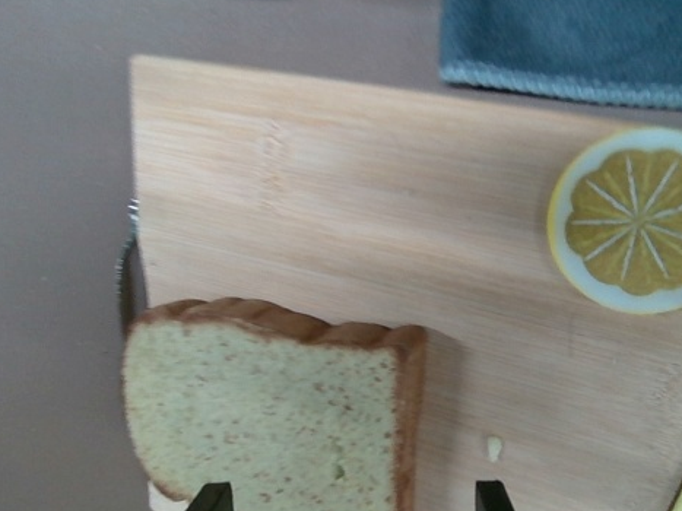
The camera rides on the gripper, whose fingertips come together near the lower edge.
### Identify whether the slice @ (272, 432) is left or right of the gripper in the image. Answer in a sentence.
The slice @ (272, 432) lies to the gripper's left.

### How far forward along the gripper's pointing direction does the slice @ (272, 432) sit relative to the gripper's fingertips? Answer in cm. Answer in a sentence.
Ignoring sideways offset, the slice @ (272, 432) is ahead of the fingertips along the tool axis by 7.8 centimeters.

